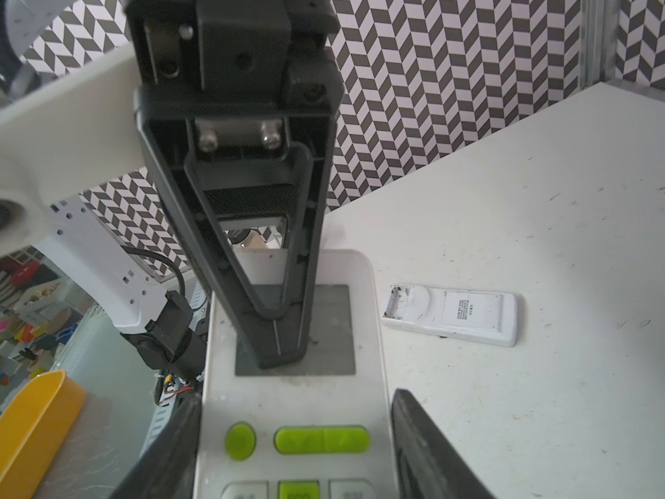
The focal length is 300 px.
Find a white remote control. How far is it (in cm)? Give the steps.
Location: (295, 424)
Edges: (206, 374), (384, 374)
Apparent size = 384 - 206 = 178 px
Actual size ≈ 5.5 cm
Depth = focal length * actual size / apparent size = 300 * 5.5 / 178 = 9.3 cm
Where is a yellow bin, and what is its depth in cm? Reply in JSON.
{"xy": [50, 409], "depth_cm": 55.7}
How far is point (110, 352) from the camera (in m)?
0.705
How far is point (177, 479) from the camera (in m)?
0.073
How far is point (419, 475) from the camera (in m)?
0.071
